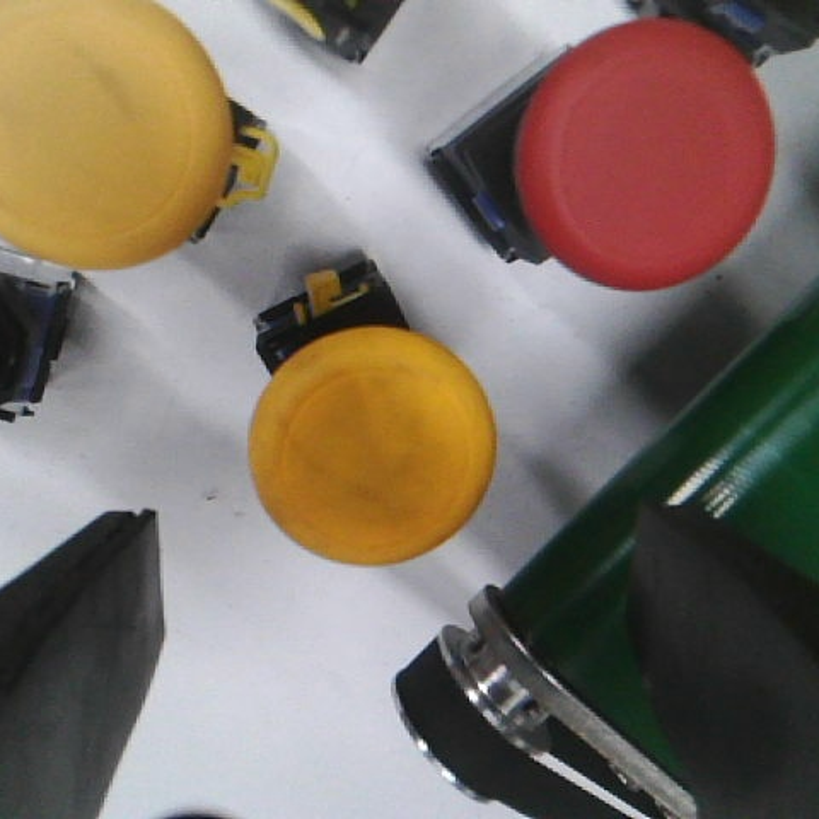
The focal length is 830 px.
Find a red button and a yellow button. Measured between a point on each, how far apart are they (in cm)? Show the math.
Red button: pixel (647, 132), depth ≈ 12.1 cm
Yellow button: pixel (371, 447), depth ≈ 12.7 cm
Difference in the image plane ≈ 6.1 cm
Depth difference = 12.7 − 12.1 = 0.6 cm
Total distance = √(difference in the image plane² + depth difference²) = √(6.1² + 0.6²) = 6.1 cm
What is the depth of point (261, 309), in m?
0.195
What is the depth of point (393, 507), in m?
0.130
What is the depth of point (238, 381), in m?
0.199
